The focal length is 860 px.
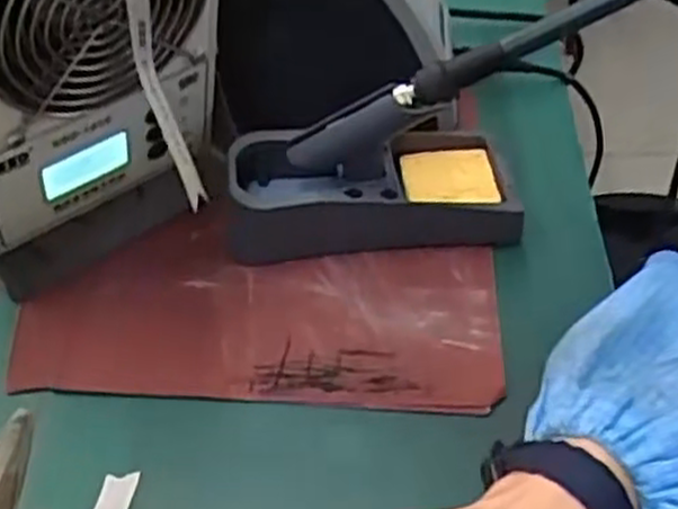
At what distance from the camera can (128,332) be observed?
460mm

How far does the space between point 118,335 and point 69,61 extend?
5.62 inches

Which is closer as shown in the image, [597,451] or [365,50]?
[597,451]

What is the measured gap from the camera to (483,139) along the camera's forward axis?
0.53 metres

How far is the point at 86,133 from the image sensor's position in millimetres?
470

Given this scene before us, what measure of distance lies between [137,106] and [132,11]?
0.275ft

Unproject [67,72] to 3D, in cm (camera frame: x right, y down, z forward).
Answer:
(-12.8, -8.6, 41.0)

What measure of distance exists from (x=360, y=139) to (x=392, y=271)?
77 mm

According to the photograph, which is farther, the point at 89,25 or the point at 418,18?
the point at 418,18

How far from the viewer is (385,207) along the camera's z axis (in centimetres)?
48.1

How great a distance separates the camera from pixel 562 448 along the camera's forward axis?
32.8 centimetres

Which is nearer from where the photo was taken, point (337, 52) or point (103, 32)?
point (103, 32)

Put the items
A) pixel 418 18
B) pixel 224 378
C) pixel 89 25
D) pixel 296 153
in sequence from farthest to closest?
pixel 418 18 > pixel 296 153 > pixel 224 378 > pixel 89 25

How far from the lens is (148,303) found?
481 mm

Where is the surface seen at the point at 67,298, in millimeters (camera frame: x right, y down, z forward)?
(-150, 25, 478)

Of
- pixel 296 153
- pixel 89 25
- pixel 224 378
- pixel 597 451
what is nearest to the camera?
pixel 597 451

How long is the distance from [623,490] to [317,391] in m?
0.17

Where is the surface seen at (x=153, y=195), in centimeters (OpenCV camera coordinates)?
(-11.5, -3.7, 53.9)

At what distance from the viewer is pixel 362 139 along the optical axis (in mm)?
479

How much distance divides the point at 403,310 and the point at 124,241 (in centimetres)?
17.2

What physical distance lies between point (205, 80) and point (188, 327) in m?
0.15

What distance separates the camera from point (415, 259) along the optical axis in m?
0.50

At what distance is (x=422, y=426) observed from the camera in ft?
1.38
